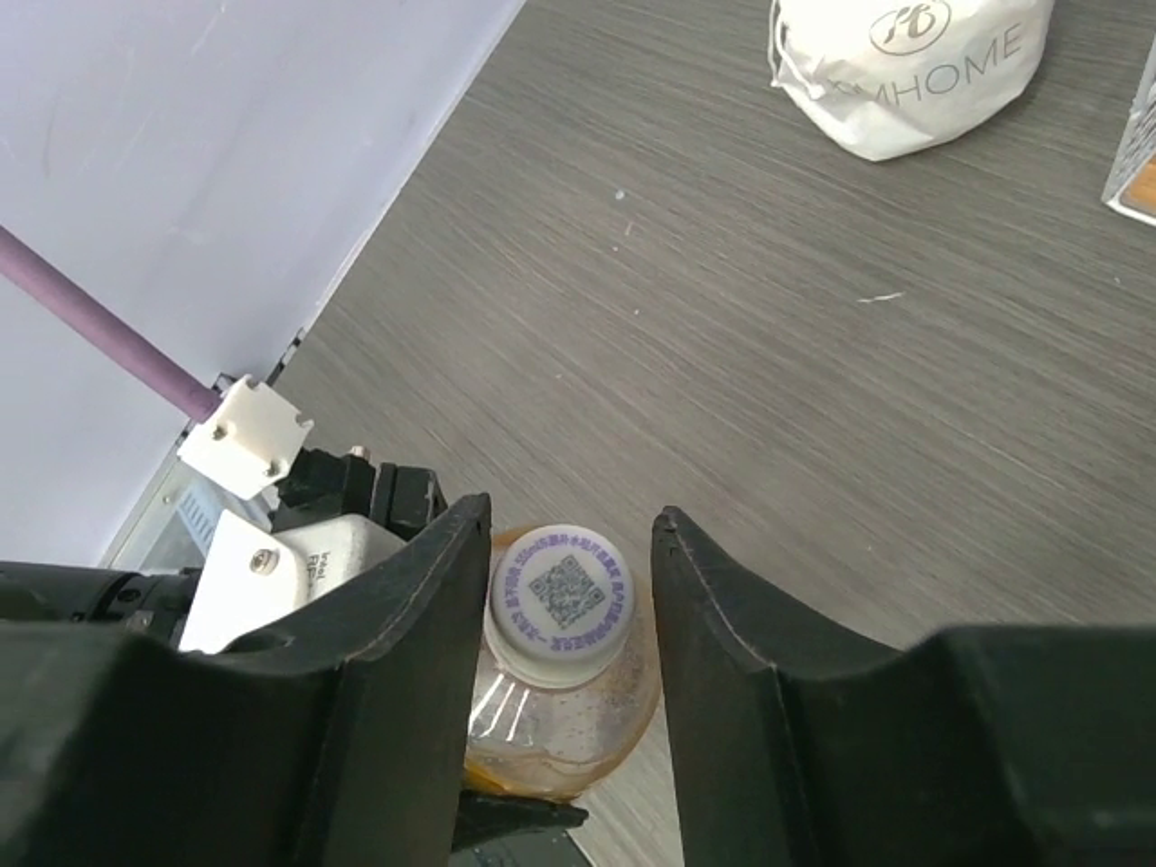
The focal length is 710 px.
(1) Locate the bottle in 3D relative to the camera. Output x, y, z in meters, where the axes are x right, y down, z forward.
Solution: -0.002, 0.049, 0.138
